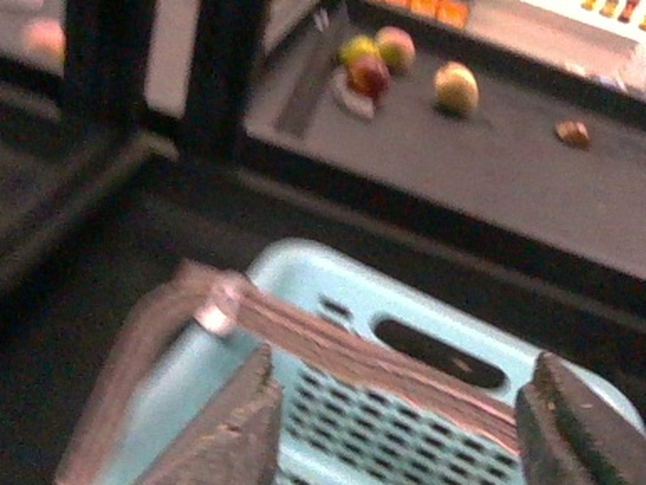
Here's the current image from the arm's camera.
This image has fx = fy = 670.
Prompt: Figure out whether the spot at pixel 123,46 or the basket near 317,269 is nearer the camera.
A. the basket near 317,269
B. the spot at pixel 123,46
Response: A. the basket near 317,269

